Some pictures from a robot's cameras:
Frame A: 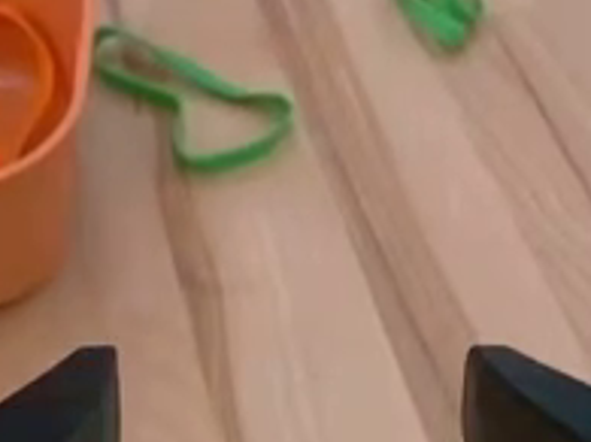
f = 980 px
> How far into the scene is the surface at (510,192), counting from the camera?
28.2 centimetres.
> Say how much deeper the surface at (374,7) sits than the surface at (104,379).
23.1 centimetres.
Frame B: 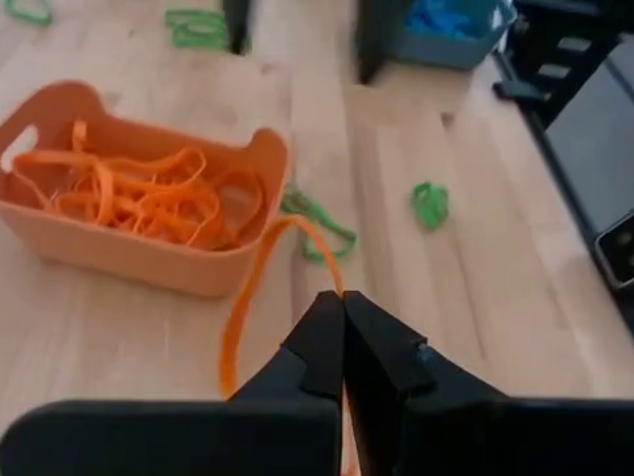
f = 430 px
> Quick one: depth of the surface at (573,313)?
29.7 centimetres.
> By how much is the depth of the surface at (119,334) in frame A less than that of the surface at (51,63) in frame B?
10.4 centimetres.
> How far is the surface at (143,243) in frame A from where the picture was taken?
25.7 centimetres.
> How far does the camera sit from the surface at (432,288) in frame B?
28.5 centimetres.
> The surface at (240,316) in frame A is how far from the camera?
24.7 centimetres.
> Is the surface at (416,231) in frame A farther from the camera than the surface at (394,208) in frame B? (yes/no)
No.
